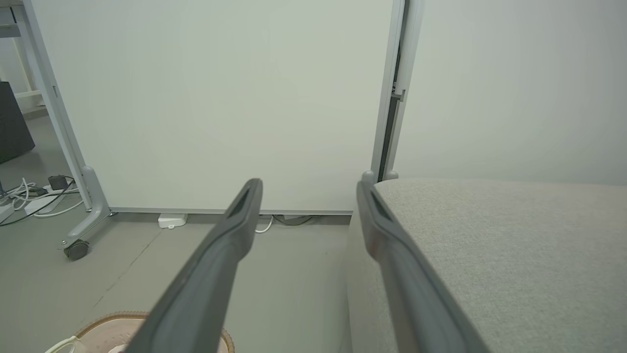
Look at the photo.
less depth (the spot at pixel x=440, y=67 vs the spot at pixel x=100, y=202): spot at pixel x=440, y=67
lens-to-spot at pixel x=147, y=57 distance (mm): 637
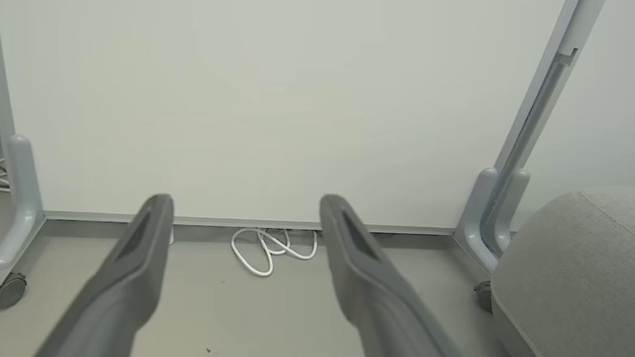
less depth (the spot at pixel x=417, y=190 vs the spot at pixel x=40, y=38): spot at pixel x=40, y=38
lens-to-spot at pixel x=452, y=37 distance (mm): 725
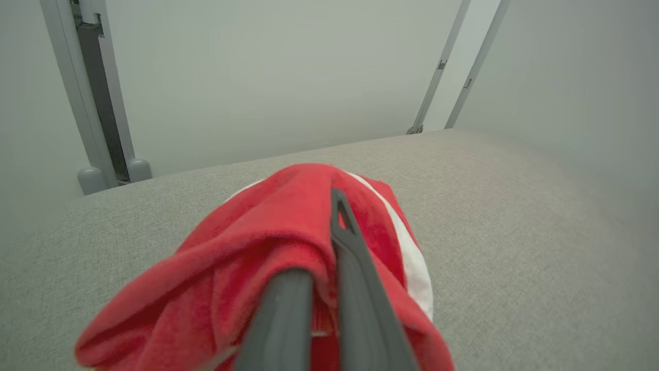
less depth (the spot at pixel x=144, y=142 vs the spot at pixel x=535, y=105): spot at pixel x=144, y=142
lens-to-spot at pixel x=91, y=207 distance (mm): 250
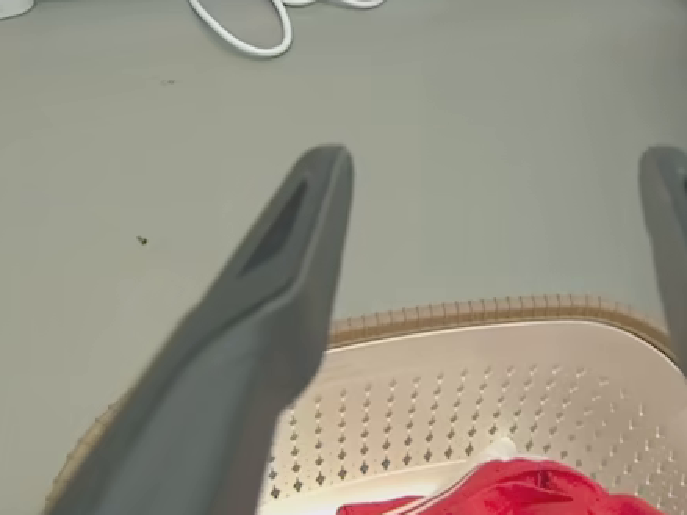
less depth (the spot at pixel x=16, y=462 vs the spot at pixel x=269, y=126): spot at pixel x=16, y=462
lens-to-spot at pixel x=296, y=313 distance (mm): 86
